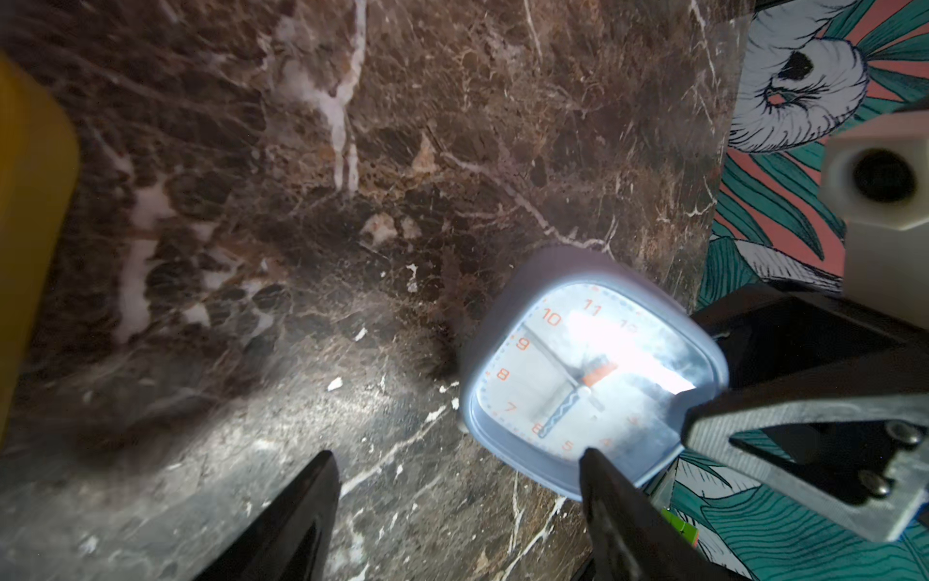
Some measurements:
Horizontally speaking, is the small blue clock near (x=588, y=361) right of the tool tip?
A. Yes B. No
A
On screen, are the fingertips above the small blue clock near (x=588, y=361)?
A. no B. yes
A
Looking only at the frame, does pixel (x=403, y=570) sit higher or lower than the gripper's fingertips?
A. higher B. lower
B
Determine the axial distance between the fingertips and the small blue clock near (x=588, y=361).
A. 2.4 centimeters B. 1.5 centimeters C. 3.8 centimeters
C
